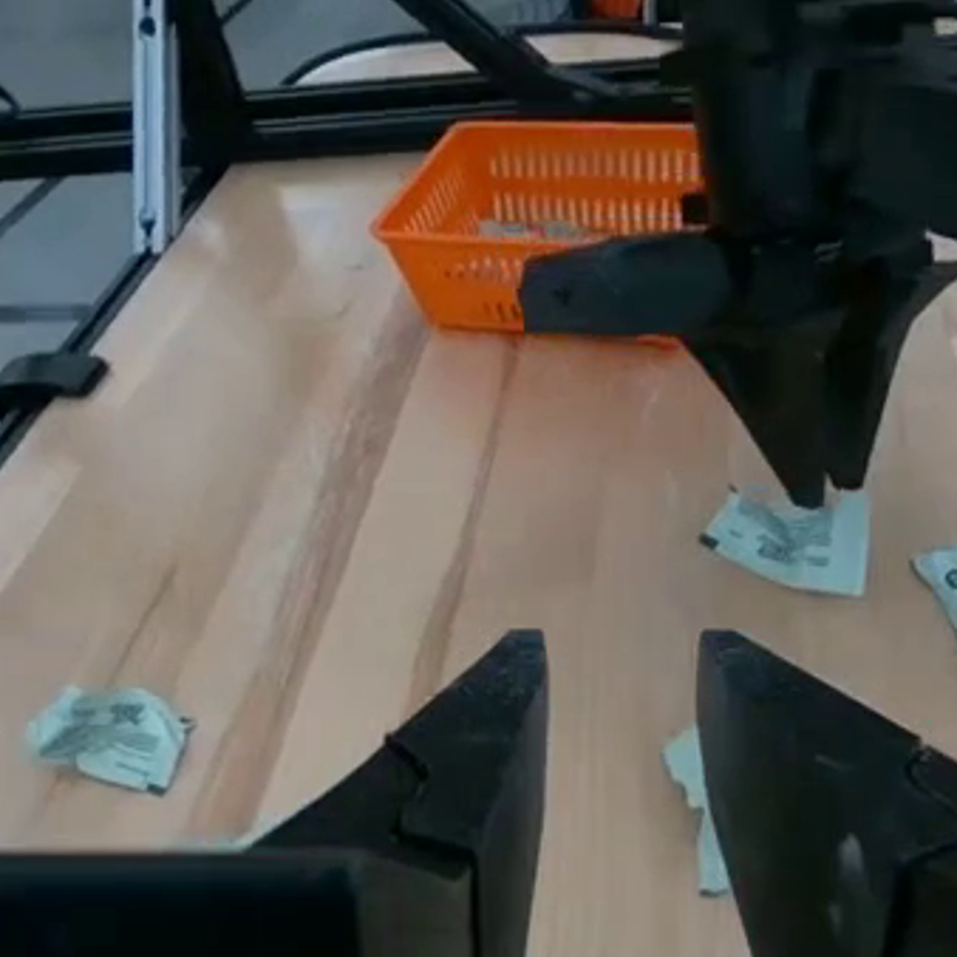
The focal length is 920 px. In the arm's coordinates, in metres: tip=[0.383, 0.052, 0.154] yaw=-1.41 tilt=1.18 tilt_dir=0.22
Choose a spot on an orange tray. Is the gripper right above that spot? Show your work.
Orange tray: at (528, 188)
Going straight down, the gripper lands: below the picture
Error right in the picture ≈ -0.029 m
Error up in the picture ≈ 0.395 m
Picture right, in the arm's axes = (cos(yaw), sin(yaw)) = (cos(-1.41), sin(-1.41)) = (0.160, -0.987)
Picture up, in the arm's axes = (-sin(yaw), cos(yaw)) = (0.987, 0.160)
Move = error right × picture right + error up × picture up = -0.029 × (0.160, -0.987) + 0.395 × (0.987, 0.160) = (0.385, 0.092) m
New position = tip + move = (0.383, 0.052) + (0.385, 0.092) = (0.768, 0.144) m
Distance to move = √(0.385² + 0.092²) = 0.396 m
Lined up (within 0.02 m)? 0.396 ≥ 0.02, so no
